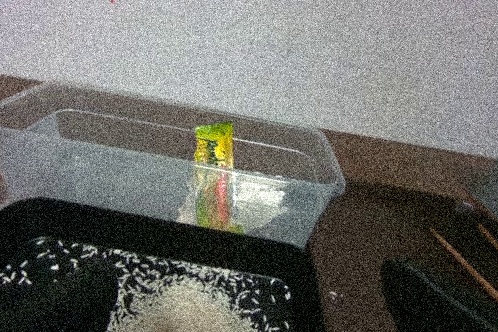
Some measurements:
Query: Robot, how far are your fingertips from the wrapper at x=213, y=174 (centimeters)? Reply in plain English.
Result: The fingertips are 15.7 cm from the wrapper at x=213, y=174.
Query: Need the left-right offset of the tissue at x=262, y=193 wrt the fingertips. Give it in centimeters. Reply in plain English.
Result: Should be 1.3 cm to the right.
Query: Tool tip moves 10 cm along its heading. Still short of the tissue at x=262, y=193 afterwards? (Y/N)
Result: Y
